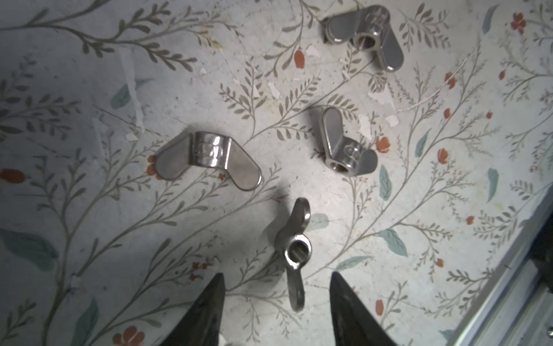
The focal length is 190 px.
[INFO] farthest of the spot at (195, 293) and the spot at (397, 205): The spot at (397, 205)
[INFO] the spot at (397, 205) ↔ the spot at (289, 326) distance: 10.8 cm
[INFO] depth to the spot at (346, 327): 7.5 cm
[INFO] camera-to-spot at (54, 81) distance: 9.4 cm
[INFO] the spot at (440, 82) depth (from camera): 15.3 cm
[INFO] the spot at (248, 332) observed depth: 11.7 cm
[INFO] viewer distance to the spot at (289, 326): 12.3 cm
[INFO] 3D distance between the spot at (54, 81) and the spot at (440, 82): 24.5 cm
